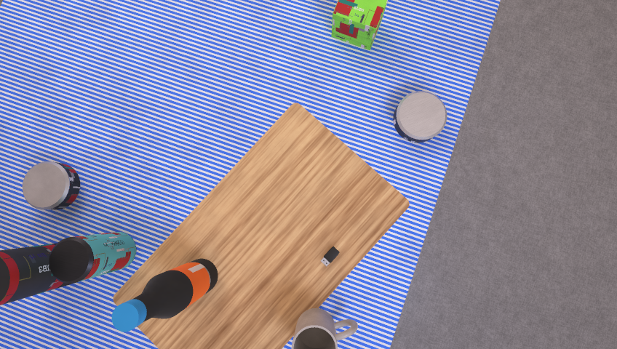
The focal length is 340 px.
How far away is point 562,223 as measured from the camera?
4.827 feet

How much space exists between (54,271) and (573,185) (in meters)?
1.813

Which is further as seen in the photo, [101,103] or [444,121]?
[101,103]

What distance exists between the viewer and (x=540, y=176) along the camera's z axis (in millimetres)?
1495

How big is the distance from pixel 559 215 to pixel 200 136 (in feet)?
5.105

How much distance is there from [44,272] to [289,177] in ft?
1.323

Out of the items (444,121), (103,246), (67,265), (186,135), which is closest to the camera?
(67,265)

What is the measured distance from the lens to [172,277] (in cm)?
45.9

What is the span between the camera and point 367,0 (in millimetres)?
557

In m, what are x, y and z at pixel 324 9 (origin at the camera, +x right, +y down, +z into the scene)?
(0.031, -0.309, 0.640)

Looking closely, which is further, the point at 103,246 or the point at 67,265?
the point at 103,246

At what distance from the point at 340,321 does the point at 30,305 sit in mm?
549

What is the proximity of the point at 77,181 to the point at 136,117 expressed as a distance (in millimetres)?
154

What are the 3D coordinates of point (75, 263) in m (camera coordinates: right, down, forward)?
(-0.333, 0.127, 0.489)

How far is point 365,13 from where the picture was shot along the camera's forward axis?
0.555 m

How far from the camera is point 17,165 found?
635 millimetres

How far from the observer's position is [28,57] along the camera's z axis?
656 millimetres

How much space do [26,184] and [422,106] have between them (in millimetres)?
695

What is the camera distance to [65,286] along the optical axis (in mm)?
609

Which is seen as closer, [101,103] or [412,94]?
[412,94]

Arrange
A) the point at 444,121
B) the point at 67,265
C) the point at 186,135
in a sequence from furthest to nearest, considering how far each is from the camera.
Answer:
the point at 186,135 > the point at 444,121 > the point at 67,265

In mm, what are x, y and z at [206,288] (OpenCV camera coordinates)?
(-162, 180, 541)

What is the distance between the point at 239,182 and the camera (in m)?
0.613
